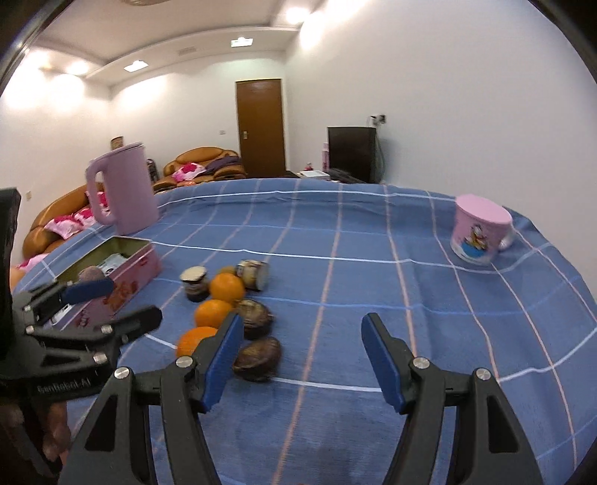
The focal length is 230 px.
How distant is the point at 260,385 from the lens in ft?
0.511

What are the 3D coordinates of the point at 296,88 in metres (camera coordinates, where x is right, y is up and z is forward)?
(-0.080, 2.734, 3.011)

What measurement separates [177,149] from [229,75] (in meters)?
1.748

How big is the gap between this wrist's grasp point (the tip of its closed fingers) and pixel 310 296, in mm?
118

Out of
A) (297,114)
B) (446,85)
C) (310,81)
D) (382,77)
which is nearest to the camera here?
(446,85)

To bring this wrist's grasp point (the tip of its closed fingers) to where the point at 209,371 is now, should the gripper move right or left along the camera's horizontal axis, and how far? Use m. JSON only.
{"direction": "left", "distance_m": 0.034}

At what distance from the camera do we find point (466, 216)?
0.876 ft

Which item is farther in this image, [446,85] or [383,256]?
[446,85]

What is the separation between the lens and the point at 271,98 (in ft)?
11.859

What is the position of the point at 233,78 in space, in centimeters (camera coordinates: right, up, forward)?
(-127.2, 334.0, 318.5)

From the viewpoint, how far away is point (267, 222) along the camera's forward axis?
1.387 ft

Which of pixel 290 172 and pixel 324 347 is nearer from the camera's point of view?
pixel 324 347

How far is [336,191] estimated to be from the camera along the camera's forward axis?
1.388ft

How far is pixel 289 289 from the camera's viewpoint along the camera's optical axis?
0.848 feet

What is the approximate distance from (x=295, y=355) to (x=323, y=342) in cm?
2.8

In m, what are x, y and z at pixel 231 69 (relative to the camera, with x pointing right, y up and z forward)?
(-1.304, 3.517, 3.077)

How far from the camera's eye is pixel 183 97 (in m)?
3.065

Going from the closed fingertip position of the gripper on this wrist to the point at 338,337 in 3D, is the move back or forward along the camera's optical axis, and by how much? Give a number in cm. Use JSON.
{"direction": "forward", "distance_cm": 6.5}

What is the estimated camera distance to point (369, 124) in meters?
1.534

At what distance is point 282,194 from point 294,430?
407mm

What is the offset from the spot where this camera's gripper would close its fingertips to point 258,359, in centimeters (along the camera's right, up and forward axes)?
(-3.2, -3.8, 2.3)

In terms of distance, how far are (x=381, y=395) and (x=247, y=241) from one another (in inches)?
11.86

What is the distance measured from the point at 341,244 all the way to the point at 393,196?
15.4 centimetres

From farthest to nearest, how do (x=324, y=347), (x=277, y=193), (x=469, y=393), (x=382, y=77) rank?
(x=382, y=77) > (x=277, y=193) > (x=324, y=347) > (x=469, y=393)

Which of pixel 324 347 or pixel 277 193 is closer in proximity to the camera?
pixel 324 347

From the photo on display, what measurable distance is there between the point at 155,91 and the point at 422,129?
14.830ft

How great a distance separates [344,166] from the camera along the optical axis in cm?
187.3
